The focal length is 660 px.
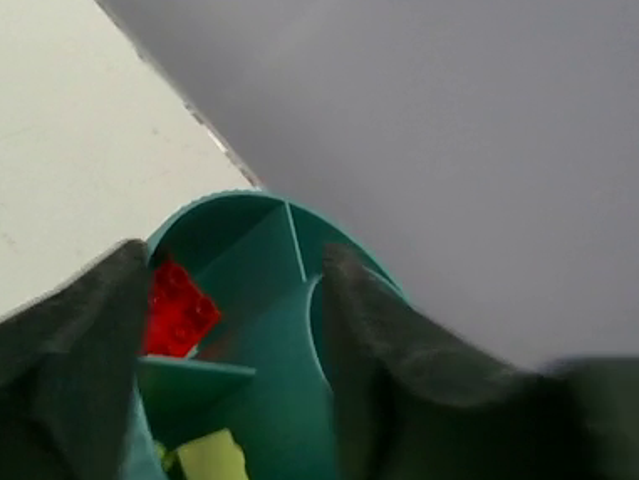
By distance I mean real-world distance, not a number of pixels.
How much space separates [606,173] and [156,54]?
0.305m

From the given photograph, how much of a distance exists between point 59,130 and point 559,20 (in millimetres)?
279

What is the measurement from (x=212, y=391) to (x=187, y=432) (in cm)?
1.9

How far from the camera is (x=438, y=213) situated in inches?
17.34

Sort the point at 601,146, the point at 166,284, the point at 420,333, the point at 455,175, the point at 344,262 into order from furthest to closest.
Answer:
1. the point at 455,175
2. the point at 601,146
3. the point at 166,284
4. the point at 344,262
5. the point at 420,333

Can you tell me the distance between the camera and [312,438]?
0.189 m

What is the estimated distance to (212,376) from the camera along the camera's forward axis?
19.3 cm

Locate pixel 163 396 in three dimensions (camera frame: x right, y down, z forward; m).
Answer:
(-0.046, 0.046, 0.193)

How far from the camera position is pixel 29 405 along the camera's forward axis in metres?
0.073

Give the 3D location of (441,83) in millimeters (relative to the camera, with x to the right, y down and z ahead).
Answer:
(75, -97, 406)

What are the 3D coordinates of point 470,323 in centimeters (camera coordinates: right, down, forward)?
(10.1, 5.5, 46.5)

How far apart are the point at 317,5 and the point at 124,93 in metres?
0.135

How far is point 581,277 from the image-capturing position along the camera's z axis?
1.403 ft

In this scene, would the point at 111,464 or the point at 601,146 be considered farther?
the point at 601,146

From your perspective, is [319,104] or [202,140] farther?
[319,104]

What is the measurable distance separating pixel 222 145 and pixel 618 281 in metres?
0.265

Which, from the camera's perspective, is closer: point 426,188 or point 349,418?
point 349,418

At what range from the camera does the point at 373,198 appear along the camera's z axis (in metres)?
0.451

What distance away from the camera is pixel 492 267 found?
444mm

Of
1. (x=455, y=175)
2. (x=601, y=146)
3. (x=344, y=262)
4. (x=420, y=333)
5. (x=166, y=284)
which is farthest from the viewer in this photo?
(x=455, y=175)

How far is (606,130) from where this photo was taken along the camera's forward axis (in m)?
0.387

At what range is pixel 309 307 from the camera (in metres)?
0.198

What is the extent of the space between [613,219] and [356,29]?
19.2cm
